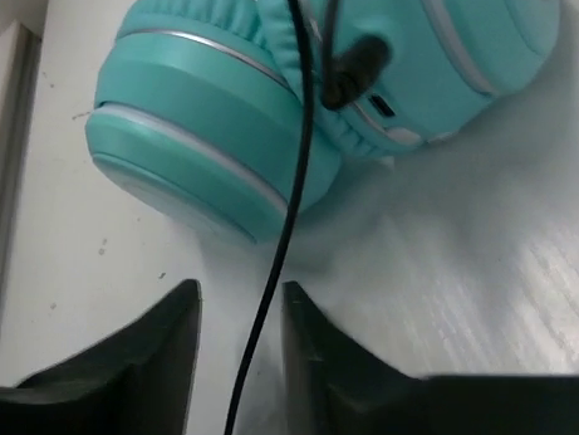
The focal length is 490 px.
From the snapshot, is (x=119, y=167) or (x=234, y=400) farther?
(x=234, y=400)

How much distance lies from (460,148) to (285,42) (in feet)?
0.22

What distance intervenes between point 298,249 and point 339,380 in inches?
3.69

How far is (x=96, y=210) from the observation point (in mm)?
256

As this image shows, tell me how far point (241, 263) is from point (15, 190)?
245 mm

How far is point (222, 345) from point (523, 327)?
0.307 feet

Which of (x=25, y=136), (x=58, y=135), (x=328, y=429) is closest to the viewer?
(x=328, y=429)

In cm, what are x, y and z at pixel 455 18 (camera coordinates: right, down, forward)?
(3.3, -4.0, 10.2)

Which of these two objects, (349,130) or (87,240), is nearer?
(349,130)

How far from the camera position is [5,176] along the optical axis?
368mm

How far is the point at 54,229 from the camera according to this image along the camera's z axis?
0.27 meters

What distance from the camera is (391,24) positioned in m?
0.10

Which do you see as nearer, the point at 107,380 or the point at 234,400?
the point at 107,380

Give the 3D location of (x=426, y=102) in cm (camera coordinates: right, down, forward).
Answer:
(3.0, -2.6, 11.3)

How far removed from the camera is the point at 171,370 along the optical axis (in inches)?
4.22

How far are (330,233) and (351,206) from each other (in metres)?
0.01

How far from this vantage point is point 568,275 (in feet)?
0.39

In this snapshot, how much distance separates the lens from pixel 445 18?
102mm

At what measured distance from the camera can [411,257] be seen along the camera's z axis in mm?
144

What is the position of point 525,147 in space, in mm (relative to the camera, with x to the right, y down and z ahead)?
(65, -19, 139)

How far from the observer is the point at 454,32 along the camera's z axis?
4.08 inches

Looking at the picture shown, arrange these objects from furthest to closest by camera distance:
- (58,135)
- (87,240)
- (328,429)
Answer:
(58,135)
(87,240)
(328,429)

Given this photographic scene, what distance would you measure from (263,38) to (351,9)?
0.03m
